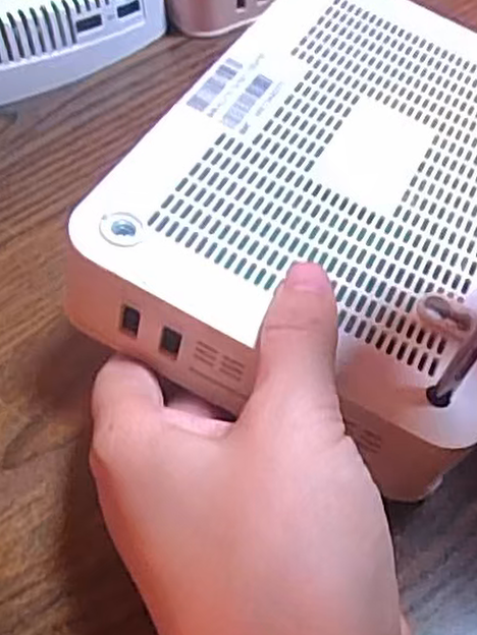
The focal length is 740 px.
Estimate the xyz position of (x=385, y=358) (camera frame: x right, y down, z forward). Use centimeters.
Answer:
(3.8, 1.1, 18.9)

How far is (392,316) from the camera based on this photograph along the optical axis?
0.652 ft

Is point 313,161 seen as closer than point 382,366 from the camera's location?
No

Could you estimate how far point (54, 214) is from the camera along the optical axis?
0.943ft

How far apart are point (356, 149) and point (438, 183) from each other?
0.028 m

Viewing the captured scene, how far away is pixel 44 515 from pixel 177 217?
9.2cm

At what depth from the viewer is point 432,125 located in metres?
0.251

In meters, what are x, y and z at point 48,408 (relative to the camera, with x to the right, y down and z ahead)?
(-0.059, 0.029, 0.231)

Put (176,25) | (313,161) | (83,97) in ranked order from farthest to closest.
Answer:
(176,25)
(83,97)
(313,161)

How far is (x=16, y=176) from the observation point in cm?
30.3

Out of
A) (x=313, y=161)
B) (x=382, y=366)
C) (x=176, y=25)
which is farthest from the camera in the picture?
(x=176, y=25)

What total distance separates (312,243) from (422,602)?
10.0 centimetres

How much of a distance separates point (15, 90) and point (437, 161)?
0.630 feet

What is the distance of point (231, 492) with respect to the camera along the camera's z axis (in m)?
0.138

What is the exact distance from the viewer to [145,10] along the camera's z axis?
0.348m

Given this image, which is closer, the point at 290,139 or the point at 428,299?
the point at 428,299

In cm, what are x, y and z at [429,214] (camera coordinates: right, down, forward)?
(5.8, -3.1, 22.5)

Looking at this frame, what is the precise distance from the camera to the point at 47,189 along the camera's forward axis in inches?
11.72

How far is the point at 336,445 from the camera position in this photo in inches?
5.73

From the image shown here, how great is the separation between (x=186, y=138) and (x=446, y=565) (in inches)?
5.53

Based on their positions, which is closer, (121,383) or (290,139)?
(121,383)

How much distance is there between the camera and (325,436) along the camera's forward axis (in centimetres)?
14.7

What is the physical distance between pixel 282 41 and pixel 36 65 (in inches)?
5.02
